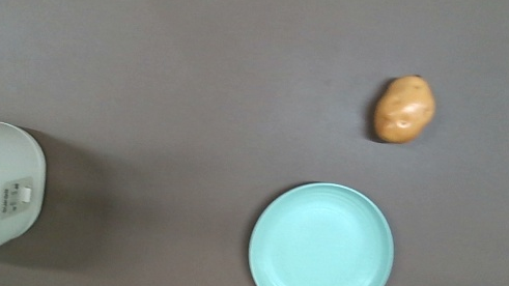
The distance between the lens and the potato near column 406, row 107 is 50.2 centimeters.
Measured across, the potato near column 406, row 107 comes to 6.7 centimeters.
